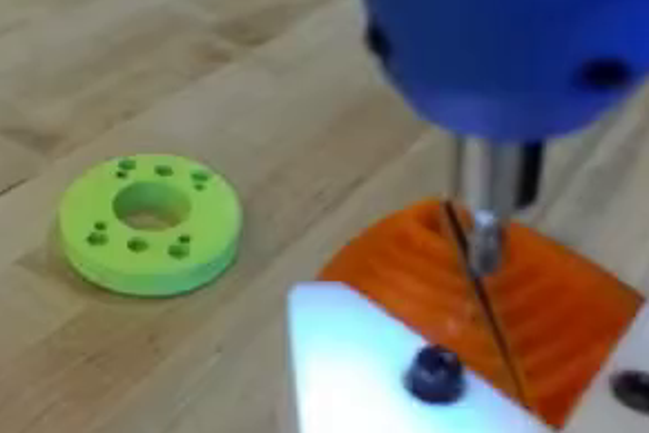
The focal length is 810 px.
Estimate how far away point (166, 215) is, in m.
0.42
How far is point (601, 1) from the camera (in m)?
0.07
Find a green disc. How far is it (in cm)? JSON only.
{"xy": [150, 213], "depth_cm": 41.8}
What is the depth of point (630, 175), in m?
0.49
